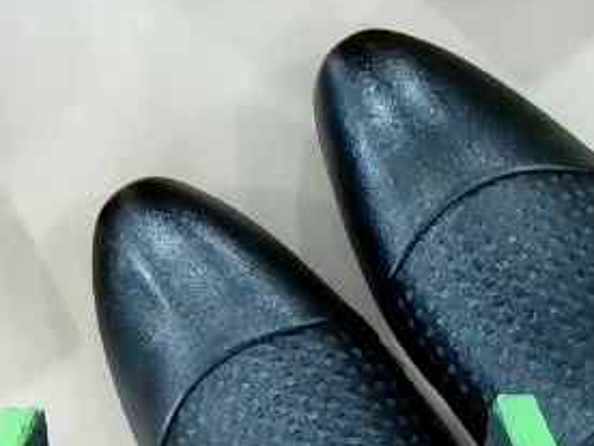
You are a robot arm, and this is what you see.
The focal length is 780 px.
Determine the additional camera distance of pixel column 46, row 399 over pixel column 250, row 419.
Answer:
2.1 in
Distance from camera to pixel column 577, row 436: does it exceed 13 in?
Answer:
no
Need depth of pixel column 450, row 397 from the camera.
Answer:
8.1 in
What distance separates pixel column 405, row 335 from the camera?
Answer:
8.5 in
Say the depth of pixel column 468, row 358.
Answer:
7.8 in
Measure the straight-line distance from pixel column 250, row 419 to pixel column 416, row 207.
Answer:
2.9 in
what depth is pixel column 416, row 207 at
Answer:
8.4 in
